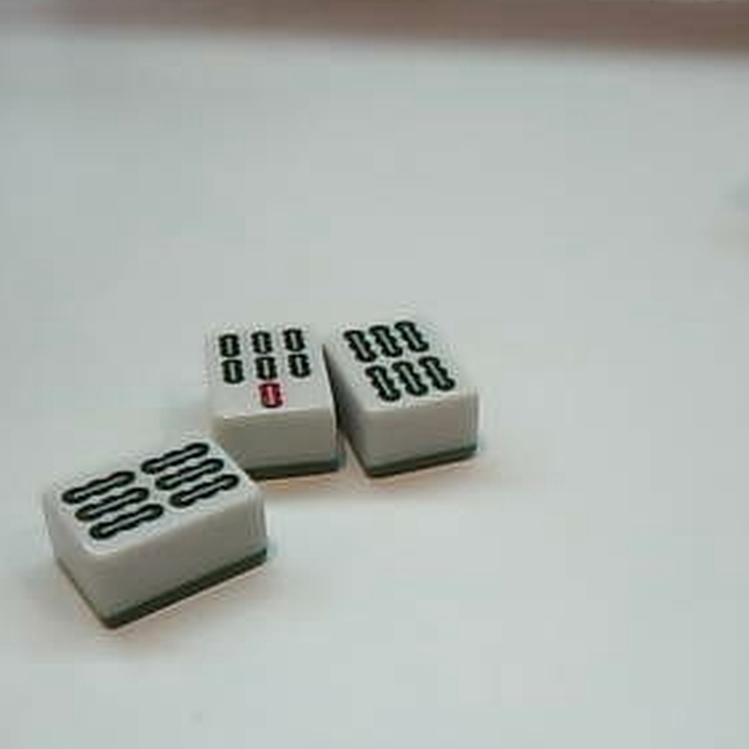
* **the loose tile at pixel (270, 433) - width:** 3 centimeters.
